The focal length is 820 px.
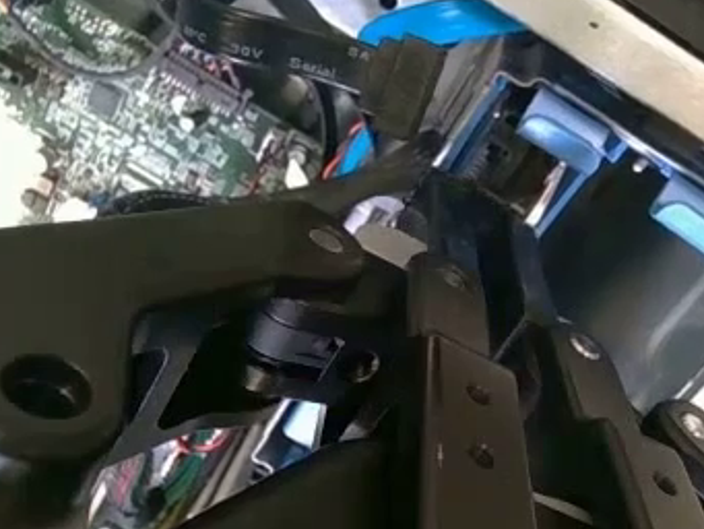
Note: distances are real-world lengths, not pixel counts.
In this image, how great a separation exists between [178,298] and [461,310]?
0.133ft

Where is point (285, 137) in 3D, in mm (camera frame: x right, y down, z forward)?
(-24, -47, 308)

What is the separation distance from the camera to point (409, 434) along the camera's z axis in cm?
8.6

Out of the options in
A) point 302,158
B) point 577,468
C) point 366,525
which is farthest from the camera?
point 302,158

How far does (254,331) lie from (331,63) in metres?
0.041

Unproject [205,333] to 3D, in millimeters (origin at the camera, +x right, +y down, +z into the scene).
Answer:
(-17, 8, 97)

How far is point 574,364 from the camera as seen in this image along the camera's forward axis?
116 mm

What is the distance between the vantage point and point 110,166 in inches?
12.89

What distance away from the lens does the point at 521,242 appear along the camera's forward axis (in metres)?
0.148

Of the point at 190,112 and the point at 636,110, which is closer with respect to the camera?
the point at 636,110

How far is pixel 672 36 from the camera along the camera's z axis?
0.128 meters

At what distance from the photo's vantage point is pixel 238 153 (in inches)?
12.37

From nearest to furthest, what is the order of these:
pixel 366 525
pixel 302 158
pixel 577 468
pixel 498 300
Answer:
1. pixel 366 525
2. pixel 577 468
3. pixel 498 300
4. pixel 302 158

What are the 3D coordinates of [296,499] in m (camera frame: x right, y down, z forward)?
(-0.005, 0.022, 0.079)

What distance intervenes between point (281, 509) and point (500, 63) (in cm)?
9.9

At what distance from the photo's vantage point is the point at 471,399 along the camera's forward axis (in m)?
0.091

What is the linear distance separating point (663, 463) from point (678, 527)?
0.042 feet

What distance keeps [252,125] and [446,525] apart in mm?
251

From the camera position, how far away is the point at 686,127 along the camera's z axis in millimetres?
132

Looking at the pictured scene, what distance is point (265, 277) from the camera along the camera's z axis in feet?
0.329

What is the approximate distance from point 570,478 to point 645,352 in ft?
0.355

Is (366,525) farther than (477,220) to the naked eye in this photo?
No

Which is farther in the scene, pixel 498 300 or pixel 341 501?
pixel 498 300
